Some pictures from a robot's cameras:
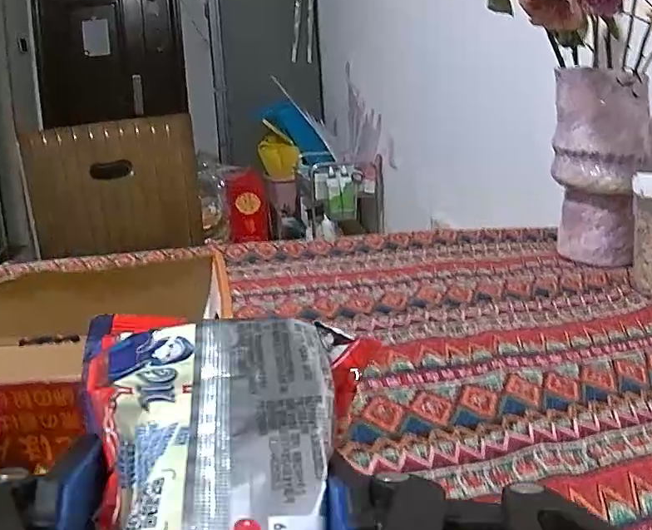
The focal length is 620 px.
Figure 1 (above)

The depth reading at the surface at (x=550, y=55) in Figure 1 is 104 cm.
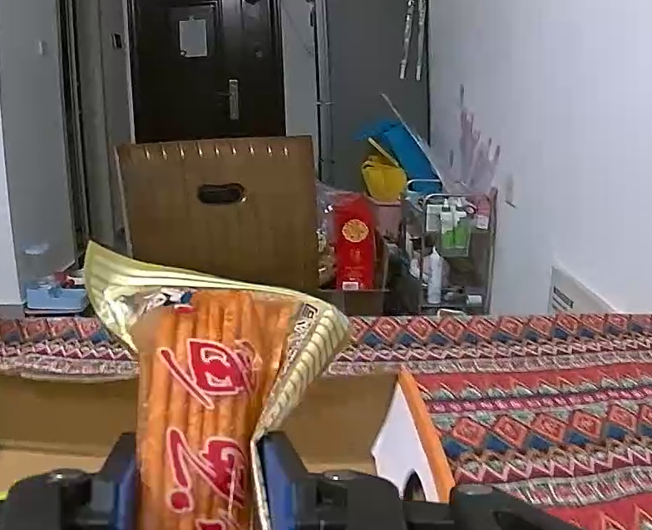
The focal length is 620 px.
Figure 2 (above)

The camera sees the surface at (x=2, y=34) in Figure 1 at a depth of 364 cm.
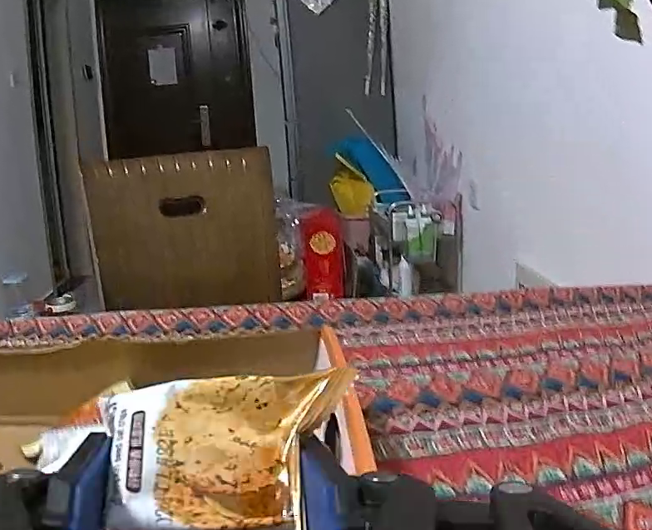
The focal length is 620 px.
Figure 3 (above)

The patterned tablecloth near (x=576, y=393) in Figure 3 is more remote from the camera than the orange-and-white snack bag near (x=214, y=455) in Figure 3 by 34 cm.
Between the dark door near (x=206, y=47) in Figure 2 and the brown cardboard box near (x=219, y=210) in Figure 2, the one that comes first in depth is the brown cardboard box.
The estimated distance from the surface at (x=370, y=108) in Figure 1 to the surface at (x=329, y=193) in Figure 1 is 41 cm.
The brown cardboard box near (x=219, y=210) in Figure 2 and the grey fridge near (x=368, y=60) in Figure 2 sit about 203 cm from each other.
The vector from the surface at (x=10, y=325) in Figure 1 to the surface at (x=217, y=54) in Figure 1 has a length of 279 cm.
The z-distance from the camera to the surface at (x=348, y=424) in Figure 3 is 29 cm.
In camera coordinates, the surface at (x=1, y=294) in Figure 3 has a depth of 273 cm.
